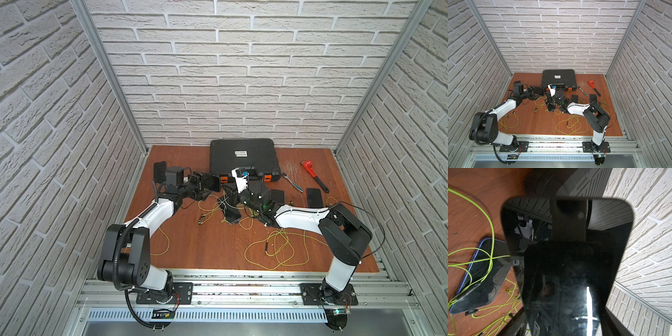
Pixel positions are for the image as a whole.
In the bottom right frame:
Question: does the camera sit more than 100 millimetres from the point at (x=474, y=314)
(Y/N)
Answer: Y.

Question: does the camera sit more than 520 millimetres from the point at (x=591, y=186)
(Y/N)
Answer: N.

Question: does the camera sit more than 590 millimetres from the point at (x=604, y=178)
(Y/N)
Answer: N.

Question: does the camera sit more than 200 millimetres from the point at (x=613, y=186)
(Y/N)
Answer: Y.

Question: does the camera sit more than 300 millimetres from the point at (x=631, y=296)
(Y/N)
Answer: Y.

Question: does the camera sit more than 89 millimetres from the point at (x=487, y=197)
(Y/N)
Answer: Y.

